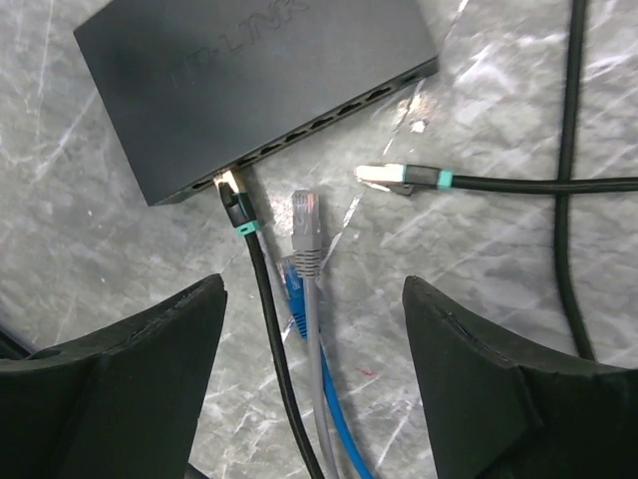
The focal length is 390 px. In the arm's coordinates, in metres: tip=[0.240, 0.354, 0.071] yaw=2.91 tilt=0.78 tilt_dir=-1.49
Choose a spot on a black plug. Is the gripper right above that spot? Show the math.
Black plug: pixel (233, 198)
Spot straight below the gripper: (351, 257)
Gap right in the picture ≈ -0.056 m
Gap up in the picture ≈ 0.031 m
Picture right, in the arm's axes = (cos(yaw), sin(yaw)) = (cos(2.91), sin(2.91)) = (-0.973, 0.230)
Picture up, in the arm's axes = (-sin(yaw), cos(yaw)) = (-0.230, -0.973)
Move = gap right × picture right + gap up × picture up = -0.056 × (-0.973, 0.230) + 0.031 × (-0.230, -0.973) = (0.047, -0.043) m
New position = tip + move = (0.240, 0.354) + (0.047, -0.043) = (0.287, 0.311) m
Distance to move = √(0.047² + (-0.043)²) = 0.064 m
Lined up (within 0.02 m)? 0.064 ≥ 0.02, so no
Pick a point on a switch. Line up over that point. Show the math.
Switch: pixel (249, 80)
Spot straight below the gripper: (351, 257)
Gap right in the picture ≈ -0.041 m
Gap up in the picture ≈ 0.085 m
Picture right, in the arm's axes = (cos(yaw), sin(yaw)) = (cos(2.91), sin(2.91)) = (-0.973, 0.230)
Picture up, in the arm's axes = (-sin(yaw), cos(yaw)) = (-0.230, -0.973)
Move = gap right × picture right + gap up × picture up = -0.041 × (-0.973, 0.230) + 0.085 × (-0.230, -0.973) = (0.020, -0.092) m
New position = tip + move = (0.240, 0.354) + (0.020, -0.092) = (0.260, 0.262) m
Distance to move = √(0.020² + (-0.092)²) = 0.094 m
Lined up to begin with (within 0.02 m)? 0.094 ≥ 0.02, so no
